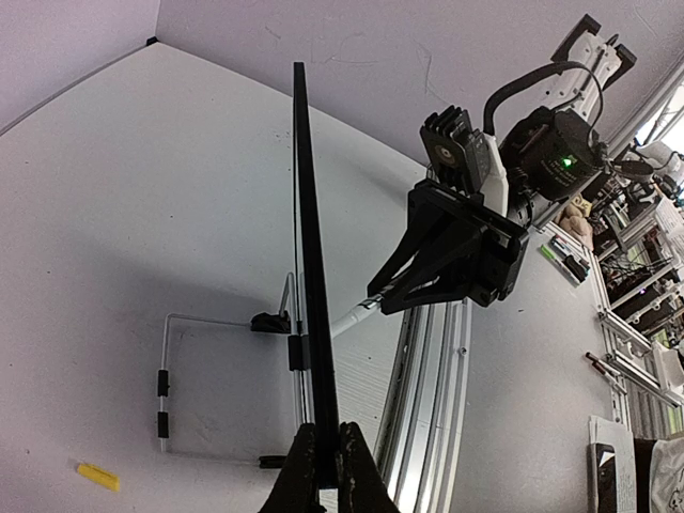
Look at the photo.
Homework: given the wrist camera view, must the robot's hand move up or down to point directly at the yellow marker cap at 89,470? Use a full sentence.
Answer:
In my own camera frame, to point at the yellow marker cap at 89,470 I have to go down.
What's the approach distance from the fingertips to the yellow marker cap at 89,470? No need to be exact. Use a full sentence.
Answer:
In the pointing direction, the distance still to close between the jaws and the yellow marker cap at 89,470 is 68 mm.
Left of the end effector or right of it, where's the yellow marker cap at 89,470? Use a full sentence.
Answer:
Relative to my fingers, the yellow marker cap at 89,470 is on my left.
